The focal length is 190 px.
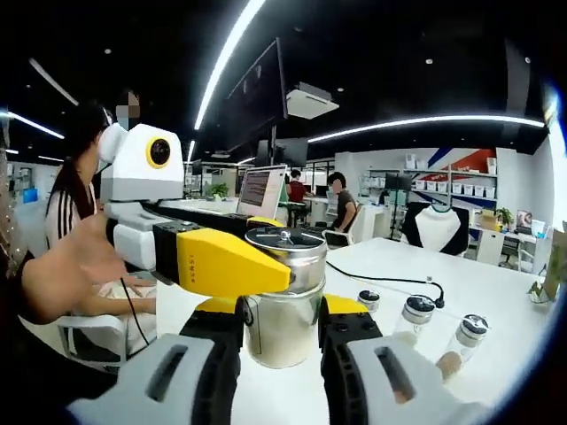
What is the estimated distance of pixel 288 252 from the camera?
0.262 feet

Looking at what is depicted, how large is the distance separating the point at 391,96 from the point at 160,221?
3.883 meters

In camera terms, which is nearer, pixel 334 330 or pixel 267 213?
pixel 334 330

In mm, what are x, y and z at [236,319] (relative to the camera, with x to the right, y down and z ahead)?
(-21, 52, 78)

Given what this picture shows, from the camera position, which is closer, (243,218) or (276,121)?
(243,218)

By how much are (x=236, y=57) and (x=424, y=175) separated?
5.079 meters

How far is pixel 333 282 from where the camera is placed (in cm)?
53.0

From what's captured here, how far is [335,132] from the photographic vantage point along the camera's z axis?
437.7 centimetres

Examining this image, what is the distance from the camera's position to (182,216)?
5.44 inches

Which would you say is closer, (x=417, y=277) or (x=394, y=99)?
(x=417, y=277)

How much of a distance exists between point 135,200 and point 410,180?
4033 mm

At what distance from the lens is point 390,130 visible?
160.77 inches

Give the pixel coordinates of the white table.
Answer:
[496, 292]

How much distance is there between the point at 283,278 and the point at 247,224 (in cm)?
6.7

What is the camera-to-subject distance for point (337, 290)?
1.585 ft

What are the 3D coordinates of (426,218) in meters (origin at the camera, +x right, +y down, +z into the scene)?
(0.919, 0.040, 0.912)

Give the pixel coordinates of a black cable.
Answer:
[381, 279]

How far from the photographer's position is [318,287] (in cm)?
8.9

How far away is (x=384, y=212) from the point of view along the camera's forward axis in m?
3.576
